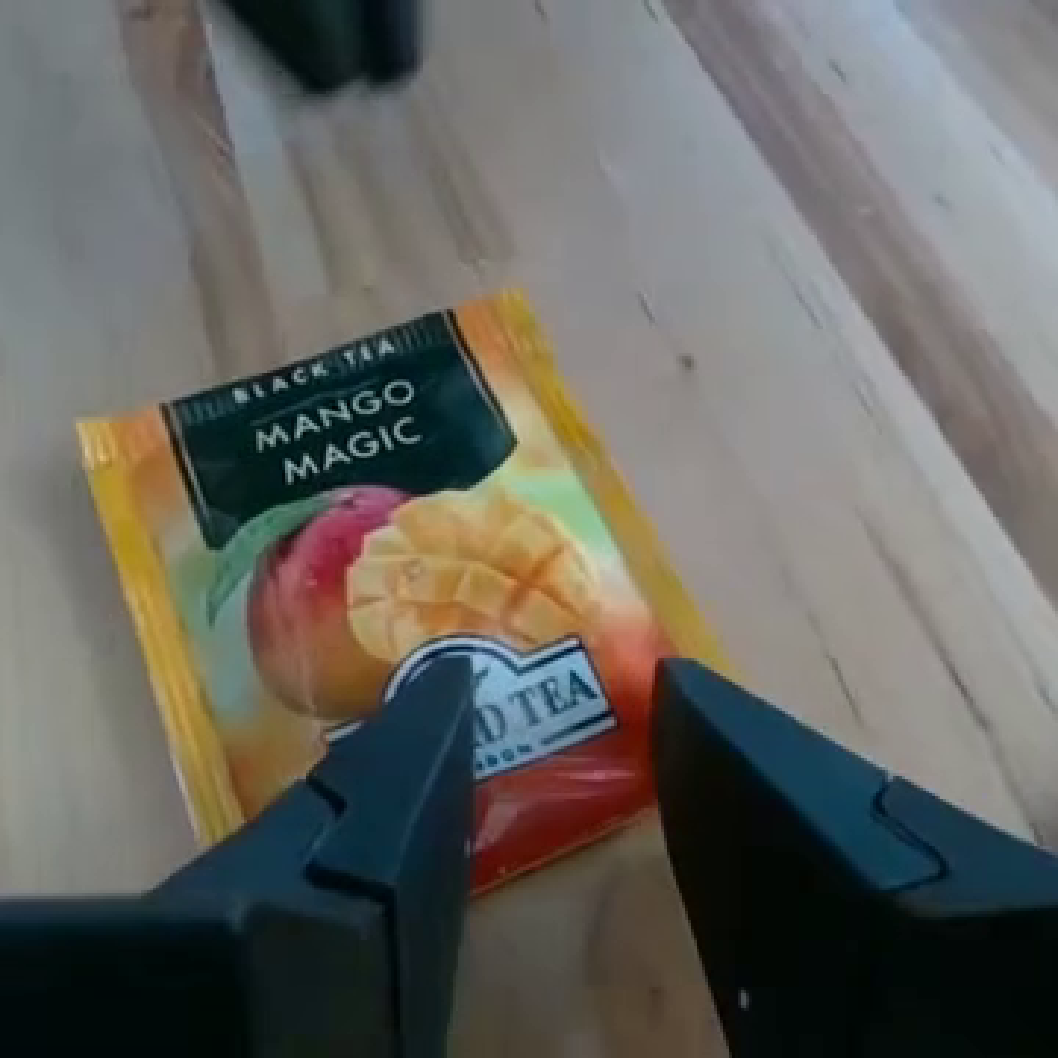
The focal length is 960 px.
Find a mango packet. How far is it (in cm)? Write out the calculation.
Position in the image: (368, 512)
Edge pixels: (156, 694), (655, 539)
Apparent size = sqrt((655 - 156)^2 + (694 - 539)^2) = 523 px
Real size: about 6.5 cm
Distance = focal length * real size / apparent size = 960 * 6.5 / 523 = 11.9 cm
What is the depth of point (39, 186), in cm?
16.2
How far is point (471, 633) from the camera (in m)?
0.12
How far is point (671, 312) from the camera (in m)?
0.15
